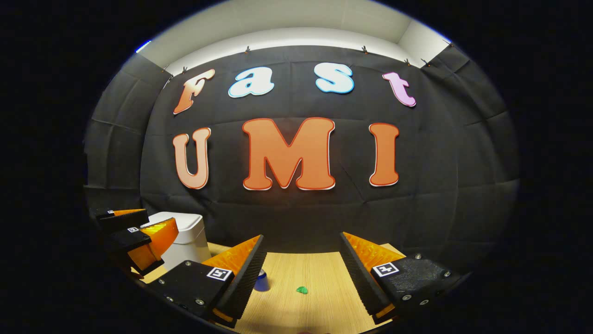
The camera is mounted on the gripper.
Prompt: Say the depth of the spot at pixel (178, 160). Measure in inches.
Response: 23 in

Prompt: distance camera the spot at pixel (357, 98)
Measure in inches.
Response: 22 in

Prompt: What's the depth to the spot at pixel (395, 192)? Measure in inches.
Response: 23 in

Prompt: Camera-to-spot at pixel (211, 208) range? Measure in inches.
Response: 23 in

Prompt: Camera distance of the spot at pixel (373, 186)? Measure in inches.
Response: 23 in

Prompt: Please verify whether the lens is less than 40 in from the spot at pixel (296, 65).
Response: yes

